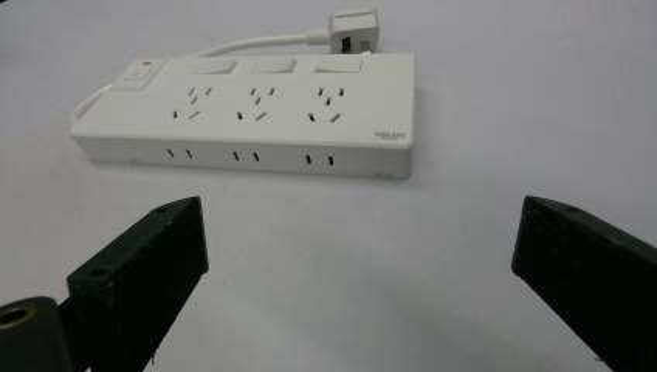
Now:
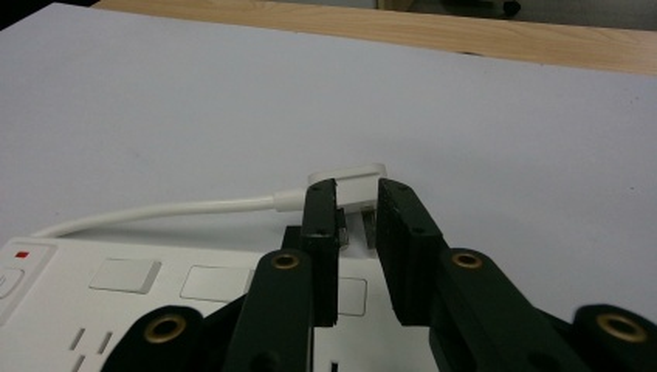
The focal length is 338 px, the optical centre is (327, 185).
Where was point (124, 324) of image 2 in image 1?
[218, 85]
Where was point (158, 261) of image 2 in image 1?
[235, 61]
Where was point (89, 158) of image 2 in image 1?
[166, 38]
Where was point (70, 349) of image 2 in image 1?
[188, 95]
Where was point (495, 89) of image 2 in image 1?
out of view
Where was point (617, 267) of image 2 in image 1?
[516, 72]
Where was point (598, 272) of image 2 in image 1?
[504, 74]
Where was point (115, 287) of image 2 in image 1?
[209, 71]
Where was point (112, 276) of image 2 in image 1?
[206, 68]
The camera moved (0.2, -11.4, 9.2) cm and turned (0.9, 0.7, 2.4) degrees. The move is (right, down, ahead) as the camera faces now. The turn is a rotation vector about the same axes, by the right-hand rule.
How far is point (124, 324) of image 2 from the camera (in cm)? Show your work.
In image 1: (218, 85)
Lens distortion: small
Corrected for the turn = (218, 85) rotated by (-0.9, -0.7, -2.4) degrees = (210, 95)
Shift in y = 95 - 324 = -229 px
Pixels from centre = 95 - 185 = -90 px
Depth = (focal length * move down - pixels from centre * move ahead) / shift = (338 * (-11.4) - (-90) * 9.2) / (-229) = (-3853.2 - (-828)) / (-229) = -3025.2 / (-229) = 13.2 cm
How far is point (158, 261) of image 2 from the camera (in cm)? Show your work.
In image 1: (235, 61)
Lens distortion: small
Corrected for the turn = (235, 61) rotated by (-0.9, -0.7, -2.4) degrees = (226, 71)
Shift in y = 71 - 261 = -190 px
Pixels from centre = 71 - 185 = -114 px
Depth = (focal length * move down - pixels from centre * move ahead) / shift = (338 * (-11.4) - (-114) * 9.2) / (-190) = (-3853.2 - (-1048.8)) / (-190) = -2804.4 / (-190) = 14.8 cm
